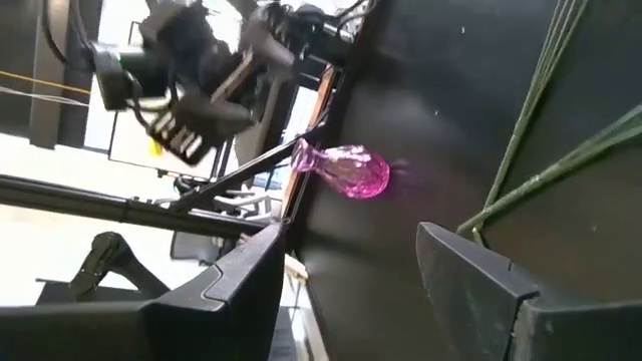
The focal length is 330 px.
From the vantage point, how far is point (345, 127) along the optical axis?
54.3 centimetres

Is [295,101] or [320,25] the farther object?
[295,101]

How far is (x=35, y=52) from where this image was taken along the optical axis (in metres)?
2.839

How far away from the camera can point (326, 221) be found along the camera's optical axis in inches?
20.95

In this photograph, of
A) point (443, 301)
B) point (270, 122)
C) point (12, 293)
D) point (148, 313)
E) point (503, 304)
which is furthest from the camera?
point (12, 293)

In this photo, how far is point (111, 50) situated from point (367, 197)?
31.8 cm

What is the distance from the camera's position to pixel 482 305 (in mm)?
70

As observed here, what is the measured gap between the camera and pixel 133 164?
2982 millimetres

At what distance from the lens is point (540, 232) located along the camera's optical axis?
209 millimetres

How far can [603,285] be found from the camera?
17.2cm

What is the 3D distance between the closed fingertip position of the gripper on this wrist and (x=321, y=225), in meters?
0.442

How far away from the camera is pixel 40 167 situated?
290.4 cm

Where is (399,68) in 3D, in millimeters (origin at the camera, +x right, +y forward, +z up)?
(95, 421, 146)

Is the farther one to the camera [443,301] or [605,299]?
[605,299]

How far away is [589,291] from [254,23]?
329mm

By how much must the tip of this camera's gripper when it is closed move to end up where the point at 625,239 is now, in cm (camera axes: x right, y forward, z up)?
(14.5, 5.9, -1.2)

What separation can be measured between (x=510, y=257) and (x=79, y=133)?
387.4 centimetres

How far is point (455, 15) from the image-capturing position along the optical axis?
0.339 metres

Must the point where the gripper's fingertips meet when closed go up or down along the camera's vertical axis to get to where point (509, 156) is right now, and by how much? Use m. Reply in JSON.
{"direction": "up", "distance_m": 0.037}

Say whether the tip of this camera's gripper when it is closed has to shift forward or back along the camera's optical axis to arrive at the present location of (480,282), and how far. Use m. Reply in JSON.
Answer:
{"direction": "back", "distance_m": 0.039}

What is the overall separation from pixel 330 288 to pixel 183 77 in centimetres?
32.9

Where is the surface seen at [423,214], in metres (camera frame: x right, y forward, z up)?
(0.095, 0.318, -0.032)

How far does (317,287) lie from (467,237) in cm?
30.1

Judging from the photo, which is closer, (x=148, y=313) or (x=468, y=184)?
(x=148, y=313)

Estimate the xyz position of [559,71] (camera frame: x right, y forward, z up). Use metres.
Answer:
(0.160, 0.221, 0.075)

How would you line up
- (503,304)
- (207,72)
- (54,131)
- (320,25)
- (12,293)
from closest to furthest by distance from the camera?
1. (503,304)
2. (207,72)
3. (320,25)
4. (12,293)
5. (54,131)

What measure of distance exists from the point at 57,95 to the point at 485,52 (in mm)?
3817
